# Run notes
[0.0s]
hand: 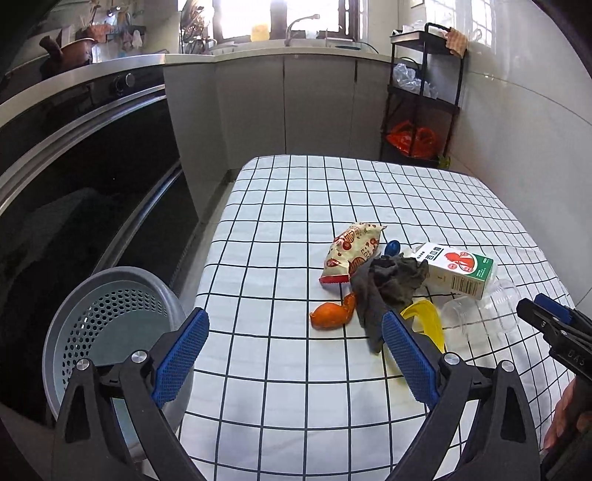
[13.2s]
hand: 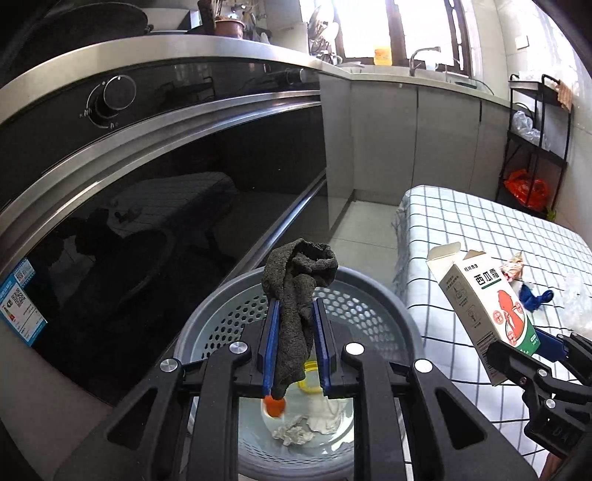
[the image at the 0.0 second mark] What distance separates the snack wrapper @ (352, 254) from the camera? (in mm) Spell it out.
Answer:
two hundred fifty-six millimetres
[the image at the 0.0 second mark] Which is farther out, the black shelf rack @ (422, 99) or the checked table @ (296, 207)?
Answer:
the black shelf rack
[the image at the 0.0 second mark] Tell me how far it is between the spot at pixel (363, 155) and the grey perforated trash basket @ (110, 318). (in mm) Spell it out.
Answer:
one thousand three hundred thirteen millimetres
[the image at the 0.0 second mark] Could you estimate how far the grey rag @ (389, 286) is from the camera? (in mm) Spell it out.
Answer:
two hundred fourteen millimetres
